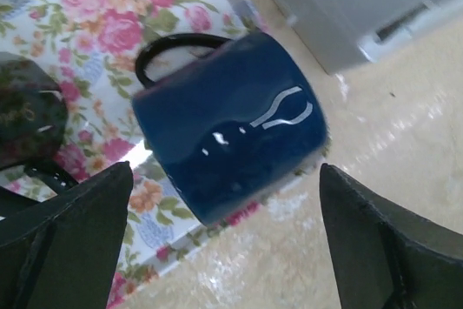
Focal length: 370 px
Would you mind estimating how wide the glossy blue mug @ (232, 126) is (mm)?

The glossy blue mug @ (232, 126) measures 84 mm across.

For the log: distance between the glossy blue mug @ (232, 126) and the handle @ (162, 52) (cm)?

A straight line from the glossy blue mug @ (232, 126) to the handle @ (162, 52) would be 10.4 cm long.

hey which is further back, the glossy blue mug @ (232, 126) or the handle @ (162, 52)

Between the glossy blue mug @ (232, 126) and the handle @ (162, 52), the object deeper in the scene is the handle.

